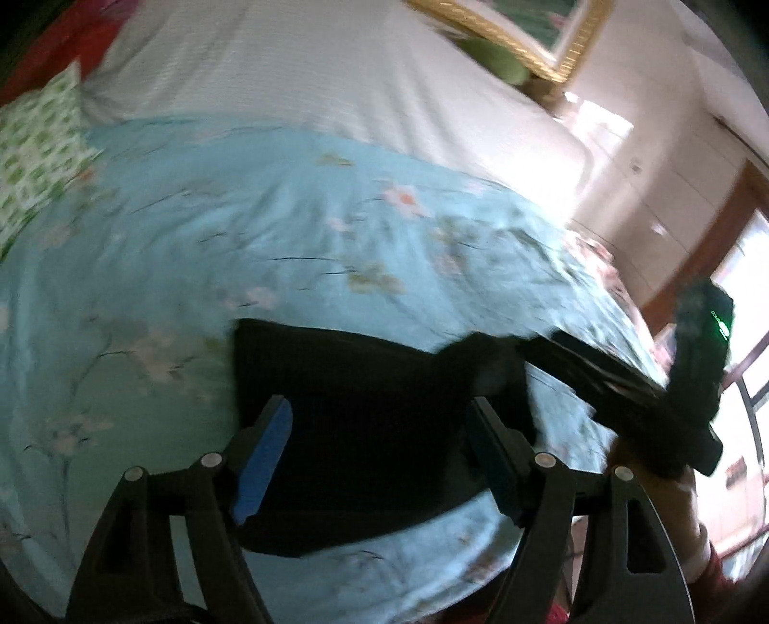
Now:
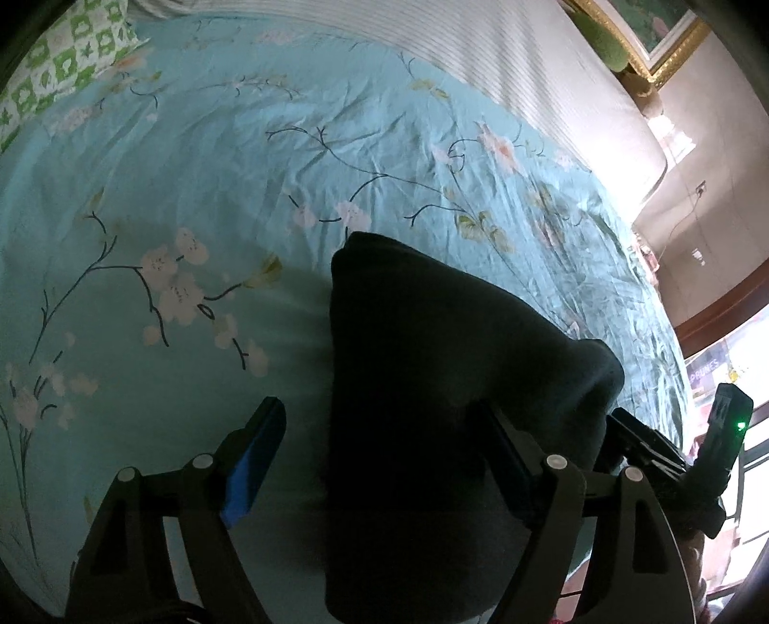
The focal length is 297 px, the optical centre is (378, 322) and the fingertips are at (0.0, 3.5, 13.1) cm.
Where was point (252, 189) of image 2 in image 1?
[194, 289]
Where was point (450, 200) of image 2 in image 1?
[342, 264]
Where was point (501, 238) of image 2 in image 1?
[391, 284]
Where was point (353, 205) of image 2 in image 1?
[264, 288]
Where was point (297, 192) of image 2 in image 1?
[223, 287]
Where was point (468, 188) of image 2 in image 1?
[362, 248]
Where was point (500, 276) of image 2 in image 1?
[386, 317]
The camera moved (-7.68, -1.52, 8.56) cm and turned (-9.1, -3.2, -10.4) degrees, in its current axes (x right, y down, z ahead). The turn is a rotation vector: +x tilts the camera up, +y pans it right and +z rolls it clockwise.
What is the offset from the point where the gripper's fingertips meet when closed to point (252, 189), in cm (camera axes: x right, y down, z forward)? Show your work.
In image 1: (194, 289)
Lens distortion: too large to triangulate
Estimated depth ≈ 18.6 cm
Right of the camera ≈ -9.1 cm
Down from the camera ≈ -9.6 cm
Offset = (right, down, depth) − fingertips = (-9.1, -9.6, 18.6) − (0.0, 3.5, 13.1) = (-9.1, -13.1, 5.5) cm
Between the fingers? no
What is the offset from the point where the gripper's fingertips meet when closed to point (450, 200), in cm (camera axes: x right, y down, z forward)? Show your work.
In image 1: (342, 264)
Lens distortion: too large to triangulate
Estimated depth ≈ 26.4 cm
Right of the camera ≈ 7.0 cm
Down from the camera ≈ -11.7 cm
Offset = (right, down, depth) − fingertips = (7.0, -11.7, 26.4) − (0.0, 3.5, 13.1) = (7.0, -15.2, 13.3) cm
Between the fingers? no
